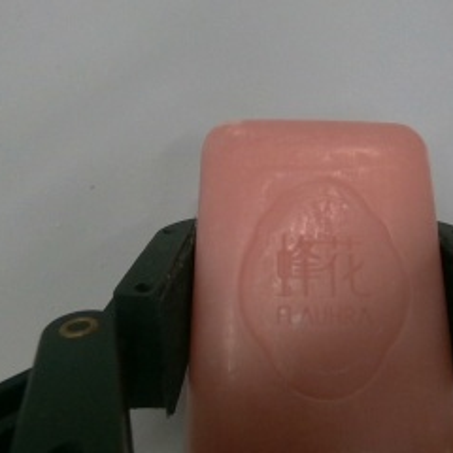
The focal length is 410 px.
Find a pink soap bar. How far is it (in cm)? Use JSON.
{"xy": [323, 376], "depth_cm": 7.1}
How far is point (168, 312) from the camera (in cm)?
7.0
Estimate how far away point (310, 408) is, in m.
0.070
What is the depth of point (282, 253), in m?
0.075
